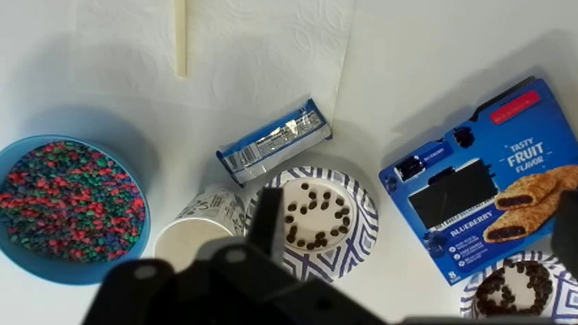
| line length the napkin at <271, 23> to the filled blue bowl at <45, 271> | 37 cm |
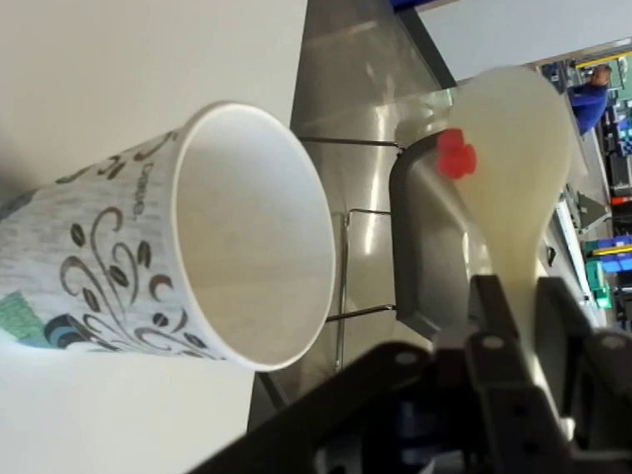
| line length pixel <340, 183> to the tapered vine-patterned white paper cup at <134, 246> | 185 cm |
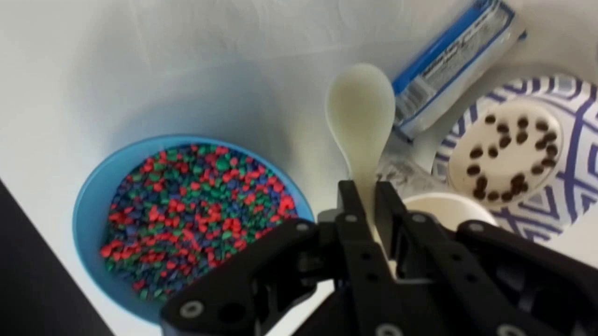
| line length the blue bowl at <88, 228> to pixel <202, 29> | 17 cm |
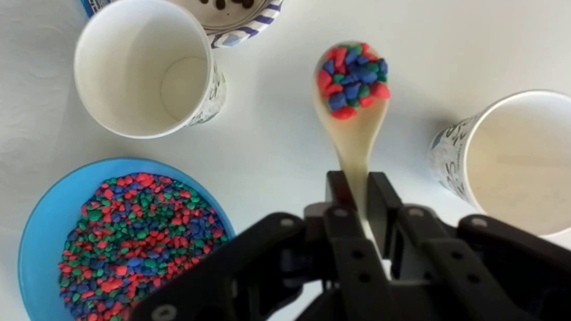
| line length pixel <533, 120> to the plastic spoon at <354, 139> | 17 cm |
